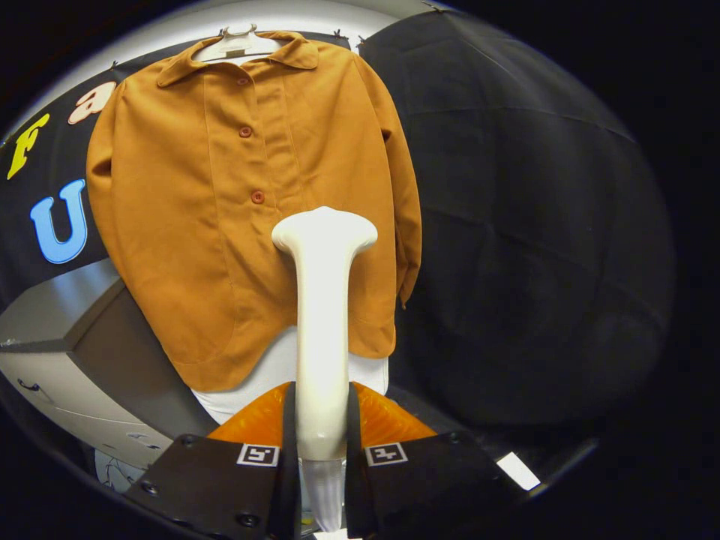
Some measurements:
please estimate depth for the surface at (311, 423)
Measure in cm.
9.9
What's the extra depth of the surface at (356, 211) beyond the surface at (322, 262) (cm)?
15.1
How far into the scene is the surface at (487, 174), counting from the camera (cm)?
53.0
closer to camera: the surface at (182, 262) or the surface at (188, 396)?
surface at (182, 262)
I want to know how far the surface at (260, 121) is from the camera. Measure in cm.
22.4
Please determine how far apart the surface at (311, 423) and the surface at (260, 121) are. Measure in cm.
33.1
Distance between the surface at (487, 174) and the surface at (322, 262) please
Measure in cm.
59.0
